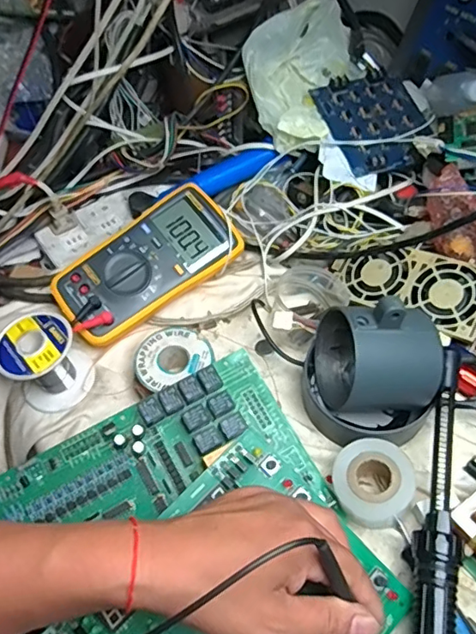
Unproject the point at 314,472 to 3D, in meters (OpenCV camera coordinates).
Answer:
(0.060, 0.122, 0.423)

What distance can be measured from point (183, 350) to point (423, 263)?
0.743 ft

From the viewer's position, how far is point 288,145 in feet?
1.91

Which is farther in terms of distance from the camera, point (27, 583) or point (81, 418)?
point (81, 418)

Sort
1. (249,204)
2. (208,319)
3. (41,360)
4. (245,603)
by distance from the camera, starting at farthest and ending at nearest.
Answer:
(249,204) → (208,319) → (41,360) → (245,603)

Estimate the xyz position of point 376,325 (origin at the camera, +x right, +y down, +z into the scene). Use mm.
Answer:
(100, 7, 393)

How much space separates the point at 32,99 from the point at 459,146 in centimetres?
49.7

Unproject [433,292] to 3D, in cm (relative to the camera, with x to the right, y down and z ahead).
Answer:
(16.9, -2.1, 47.3)

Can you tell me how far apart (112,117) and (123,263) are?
0.25 m

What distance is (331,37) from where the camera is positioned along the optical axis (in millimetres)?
603

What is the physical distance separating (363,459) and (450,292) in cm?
16.7

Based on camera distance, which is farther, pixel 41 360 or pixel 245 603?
pixel 41 360

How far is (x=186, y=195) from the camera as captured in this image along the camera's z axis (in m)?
0.53

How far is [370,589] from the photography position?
1.026ft

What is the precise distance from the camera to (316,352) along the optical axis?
1.499ft

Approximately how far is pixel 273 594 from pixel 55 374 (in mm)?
274

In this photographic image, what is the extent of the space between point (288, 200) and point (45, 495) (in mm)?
377

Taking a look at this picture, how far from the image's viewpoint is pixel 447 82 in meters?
0.57

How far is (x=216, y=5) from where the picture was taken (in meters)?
0.62

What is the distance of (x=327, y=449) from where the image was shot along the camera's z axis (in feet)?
1.45

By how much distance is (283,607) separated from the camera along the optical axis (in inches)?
10.91

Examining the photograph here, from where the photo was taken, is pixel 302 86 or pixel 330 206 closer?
pixel 330 206

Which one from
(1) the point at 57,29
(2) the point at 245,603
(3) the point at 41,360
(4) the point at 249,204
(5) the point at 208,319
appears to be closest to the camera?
(2) the point at 245,603
